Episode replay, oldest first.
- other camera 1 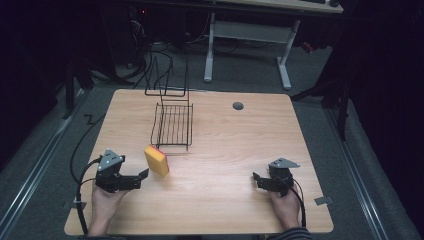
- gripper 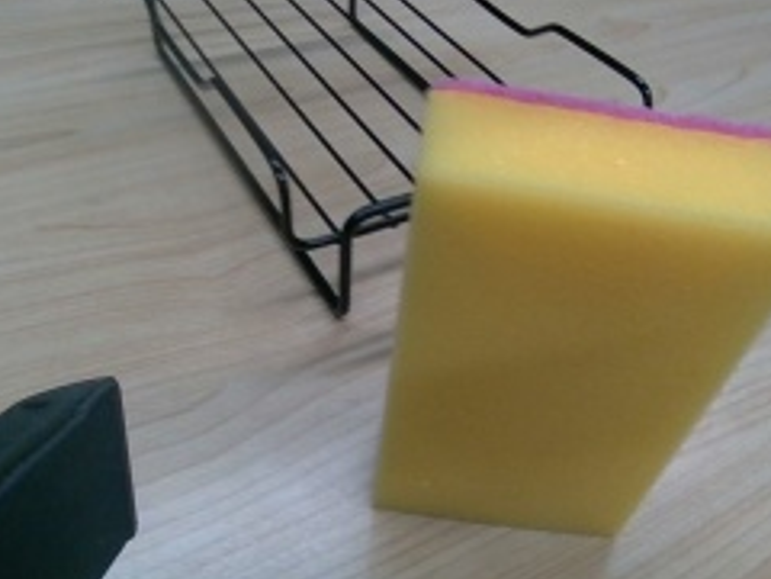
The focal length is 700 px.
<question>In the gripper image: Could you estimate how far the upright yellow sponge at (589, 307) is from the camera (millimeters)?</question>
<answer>Approx. 129 mm.</answer>
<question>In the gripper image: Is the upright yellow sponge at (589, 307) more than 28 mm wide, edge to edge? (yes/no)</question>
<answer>Yes.</answer>
